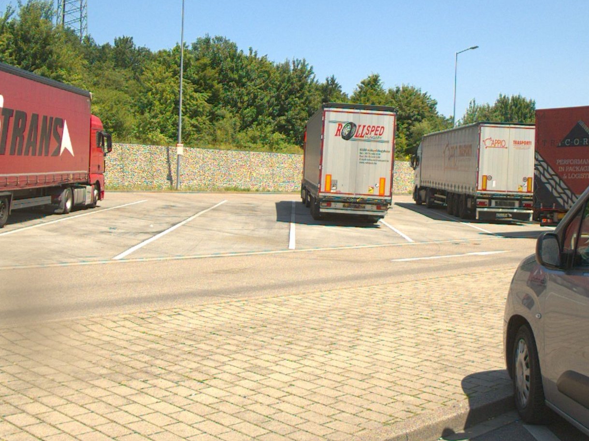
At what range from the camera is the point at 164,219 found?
2589 cm

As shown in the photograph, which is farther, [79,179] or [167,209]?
[167,209]

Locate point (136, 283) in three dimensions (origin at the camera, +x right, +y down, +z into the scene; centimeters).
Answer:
(-236, 90, 1174)

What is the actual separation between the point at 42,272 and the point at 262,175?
40896 millimetres

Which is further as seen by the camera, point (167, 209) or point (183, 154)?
point (183, 154)

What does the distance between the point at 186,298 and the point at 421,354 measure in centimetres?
428

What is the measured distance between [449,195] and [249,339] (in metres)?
31.7

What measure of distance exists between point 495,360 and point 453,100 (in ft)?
210

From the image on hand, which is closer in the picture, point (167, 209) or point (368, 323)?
point (368, 323)

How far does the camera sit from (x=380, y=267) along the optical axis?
47.4 feet

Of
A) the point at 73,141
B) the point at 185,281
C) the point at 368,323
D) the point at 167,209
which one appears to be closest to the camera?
the point at 368,323

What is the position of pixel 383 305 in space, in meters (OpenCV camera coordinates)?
(1.05, 0.96, 9.23)

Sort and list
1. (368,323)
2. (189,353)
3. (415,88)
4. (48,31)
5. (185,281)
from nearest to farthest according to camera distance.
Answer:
(189,353), (368,323), (185,281), (48,31), (415,88)

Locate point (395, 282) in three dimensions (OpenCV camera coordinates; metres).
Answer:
(1.42, 0.84, 11.08)

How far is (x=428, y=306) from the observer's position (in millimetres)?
9241

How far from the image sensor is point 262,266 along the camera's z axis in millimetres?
14623

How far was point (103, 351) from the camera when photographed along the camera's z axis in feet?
21.0

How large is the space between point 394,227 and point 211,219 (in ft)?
20.9

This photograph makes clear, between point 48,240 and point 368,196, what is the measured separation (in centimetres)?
1357

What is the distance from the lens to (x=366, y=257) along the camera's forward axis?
54.4ft

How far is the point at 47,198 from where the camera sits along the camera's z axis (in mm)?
23803

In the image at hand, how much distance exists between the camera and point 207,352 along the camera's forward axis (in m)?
6.64

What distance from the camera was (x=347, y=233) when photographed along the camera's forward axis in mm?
23773
